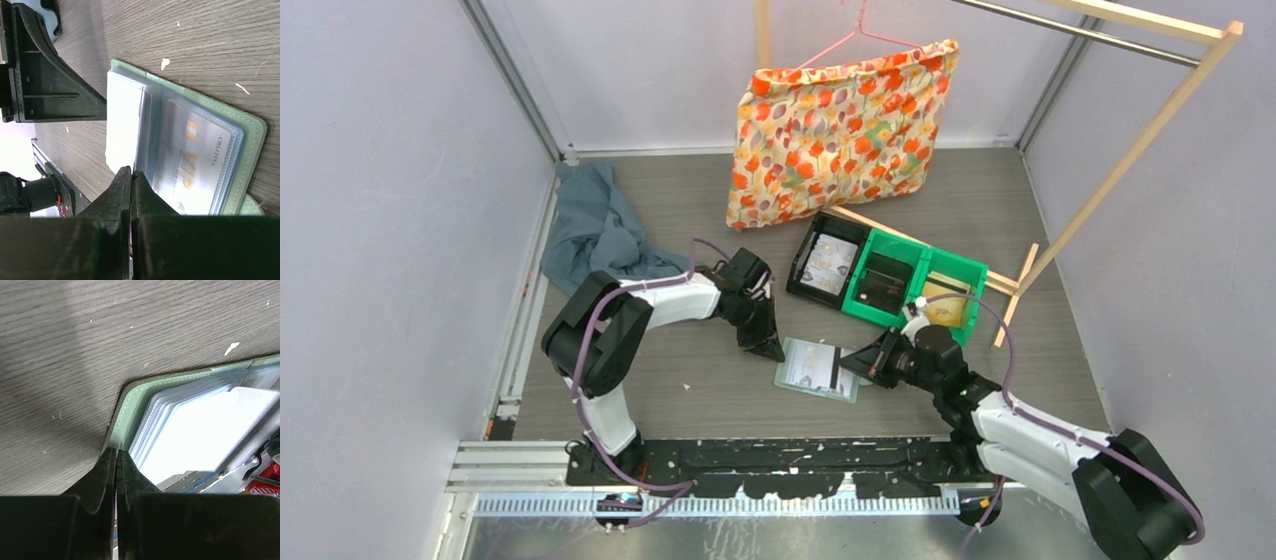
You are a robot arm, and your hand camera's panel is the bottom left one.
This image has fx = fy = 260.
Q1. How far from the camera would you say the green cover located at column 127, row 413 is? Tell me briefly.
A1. About 129 millimeters from the camera.

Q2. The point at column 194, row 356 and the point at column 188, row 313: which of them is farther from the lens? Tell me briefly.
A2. The point at column 194, row 356 sits farther back.

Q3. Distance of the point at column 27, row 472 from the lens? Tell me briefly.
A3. Roughly 120 millimeters.

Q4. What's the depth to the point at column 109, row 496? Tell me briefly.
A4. It's about 78 millimeters away.

